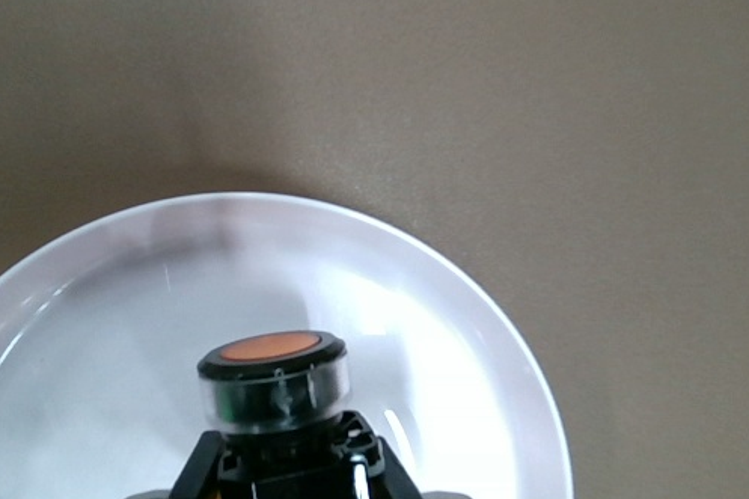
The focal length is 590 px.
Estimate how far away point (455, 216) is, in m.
0.17
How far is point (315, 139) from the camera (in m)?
0.17
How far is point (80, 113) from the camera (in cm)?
15.8
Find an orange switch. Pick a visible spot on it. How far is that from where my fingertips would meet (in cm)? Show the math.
Where the fingertips would meet: pixel (296, 462), depth ≈ 16.4 cm
Orange switch: pixel (273, 382), depth ≈ 12.7 cm
Forward = object depth - fingertip depth = 12.7 - 16.4 = -3.7 cm
Right of the fingertips ≈ -0.3 cm
Down from the fingertips ≈ -3.1 cm
Distance = √(forward² + right² + down²) = √((-3.7)² + (-0.3)² + (-3.1)²) = 4.8 cm
